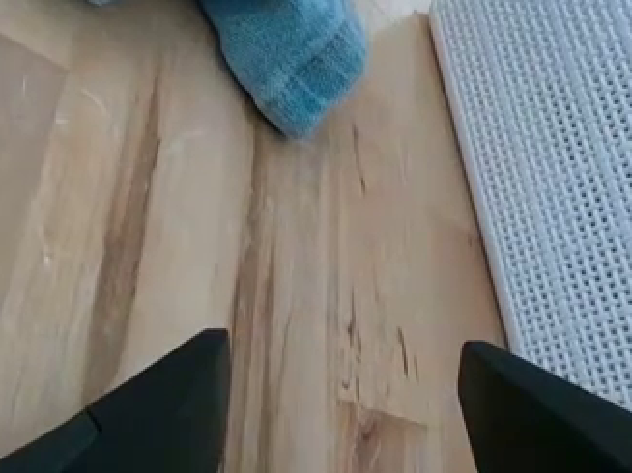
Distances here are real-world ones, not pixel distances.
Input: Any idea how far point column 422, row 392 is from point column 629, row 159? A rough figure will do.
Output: Just about 0.10 metres.
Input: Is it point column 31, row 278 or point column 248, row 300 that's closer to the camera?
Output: Pretty sure it's point column 31, row 278.
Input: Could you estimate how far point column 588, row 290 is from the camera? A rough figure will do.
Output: About 0.21 metres.
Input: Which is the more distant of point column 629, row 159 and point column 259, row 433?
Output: I think point column 629, row 159.
